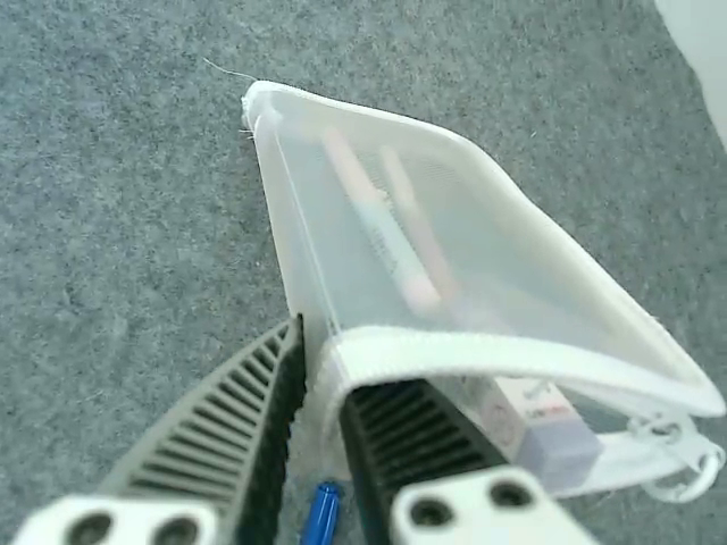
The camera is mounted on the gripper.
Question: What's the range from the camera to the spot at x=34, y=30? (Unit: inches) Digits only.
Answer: 9.2

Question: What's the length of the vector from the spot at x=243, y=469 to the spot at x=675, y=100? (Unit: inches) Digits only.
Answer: 14.1

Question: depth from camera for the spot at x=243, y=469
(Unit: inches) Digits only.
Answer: 3.2

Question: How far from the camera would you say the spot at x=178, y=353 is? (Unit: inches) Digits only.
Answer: 9.6

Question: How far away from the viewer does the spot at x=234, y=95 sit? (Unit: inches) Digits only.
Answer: 10.0

